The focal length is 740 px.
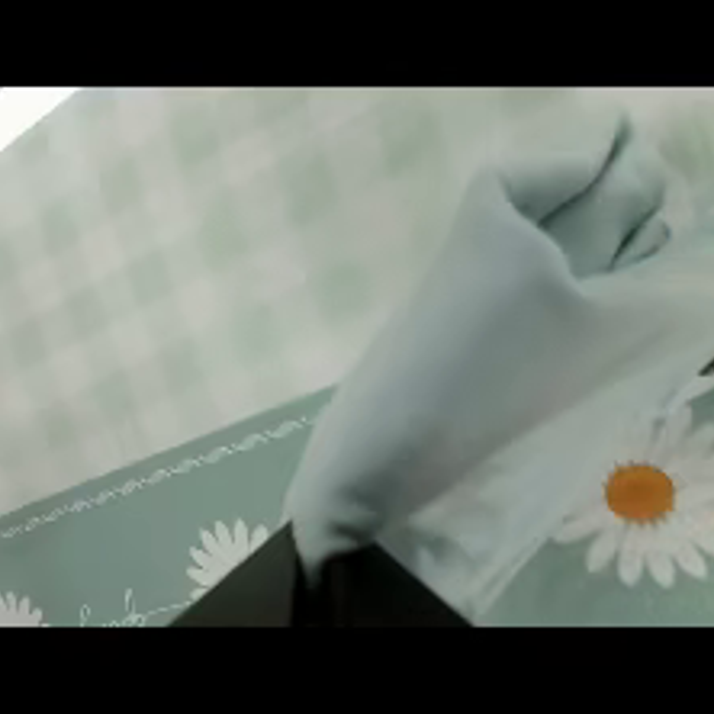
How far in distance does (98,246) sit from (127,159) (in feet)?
0.255

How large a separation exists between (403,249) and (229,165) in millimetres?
152

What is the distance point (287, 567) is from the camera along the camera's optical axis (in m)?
0.156

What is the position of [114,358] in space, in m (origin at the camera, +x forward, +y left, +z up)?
(0.630, 0.211, -0.001)

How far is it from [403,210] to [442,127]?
58 millimetres

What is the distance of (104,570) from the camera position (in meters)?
0.676

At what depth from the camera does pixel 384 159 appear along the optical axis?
1.670 ft

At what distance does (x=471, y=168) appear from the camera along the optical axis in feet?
1.593

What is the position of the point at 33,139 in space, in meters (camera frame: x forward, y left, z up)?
(0.631, 0.278, 0.187)

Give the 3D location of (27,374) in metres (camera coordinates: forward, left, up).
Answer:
(0.679, 0.311, -0.016)

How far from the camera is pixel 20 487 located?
0.710 meters

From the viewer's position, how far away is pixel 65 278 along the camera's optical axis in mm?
639

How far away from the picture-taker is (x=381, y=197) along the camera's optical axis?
20.22 inches

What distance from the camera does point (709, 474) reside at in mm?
439

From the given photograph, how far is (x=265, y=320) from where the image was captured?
0.564 metres

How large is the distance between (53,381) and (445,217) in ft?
1.296

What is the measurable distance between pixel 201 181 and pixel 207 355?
0.444 ft

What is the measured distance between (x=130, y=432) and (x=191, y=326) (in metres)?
0.122
